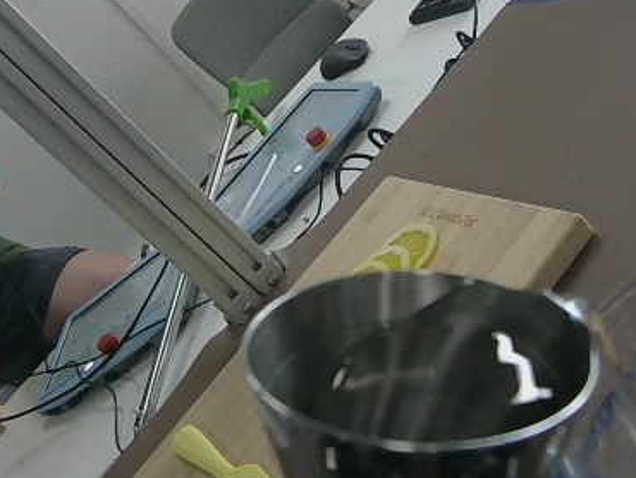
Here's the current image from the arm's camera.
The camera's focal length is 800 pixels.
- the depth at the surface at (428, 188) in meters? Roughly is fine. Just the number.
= 0.63
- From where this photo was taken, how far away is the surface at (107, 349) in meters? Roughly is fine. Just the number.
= 1.08
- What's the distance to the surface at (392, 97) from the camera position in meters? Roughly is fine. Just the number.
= 1.13
